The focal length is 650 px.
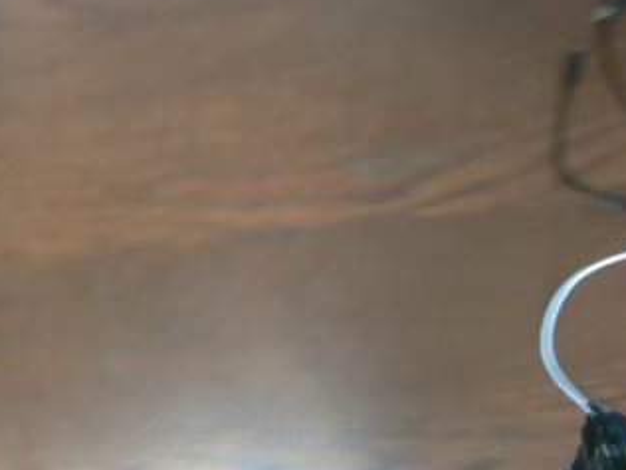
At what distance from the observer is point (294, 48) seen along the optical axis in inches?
21.45

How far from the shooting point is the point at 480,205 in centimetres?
50.6

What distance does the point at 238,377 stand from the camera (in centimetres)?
49.9

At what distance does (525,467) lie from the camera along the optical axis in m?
0.468

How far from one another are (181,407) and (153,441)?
35 mm

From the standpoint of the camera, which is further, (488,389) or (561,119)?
(561,119)

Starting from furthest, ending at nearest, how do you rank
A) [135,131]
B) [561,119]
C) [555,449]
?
[135,131] → [561,119] → [555,449]

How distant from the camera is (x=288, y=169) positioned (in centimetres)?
52.6

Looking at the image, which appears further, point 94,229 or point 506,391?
point 94,229

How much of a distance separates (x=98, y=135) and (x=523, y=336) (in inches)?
15.02

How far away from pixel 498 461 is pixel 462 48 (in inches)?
12.37

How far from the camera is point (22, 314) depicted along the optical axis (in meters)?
0.525

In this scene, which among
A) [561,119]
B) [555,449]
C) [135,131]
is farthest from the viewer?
[135,131]

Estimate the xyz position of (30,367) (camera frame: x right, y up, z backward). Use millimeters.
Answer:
(-239, -112, -516)

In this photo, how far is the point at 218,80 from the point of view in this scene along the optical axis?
547mm

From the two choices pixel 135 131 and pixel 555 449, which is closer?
pixel 555 449

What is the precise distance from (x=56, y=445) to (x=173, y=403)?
0.107m

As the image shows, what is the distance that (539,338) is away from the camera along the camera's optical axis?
0.484 metres

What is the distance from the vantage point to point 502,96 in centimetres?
52.0

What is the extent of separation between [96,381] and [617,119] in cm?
45.1

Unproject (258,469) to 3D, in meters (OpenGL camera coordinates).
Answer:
(-0.042, -0.179, -0.484)

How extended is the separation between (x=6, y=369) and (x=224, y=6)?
0.365 meters

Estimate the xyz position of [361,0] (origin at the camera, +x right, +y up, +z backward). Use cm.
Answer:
(3.8, 19.3, -54.6)
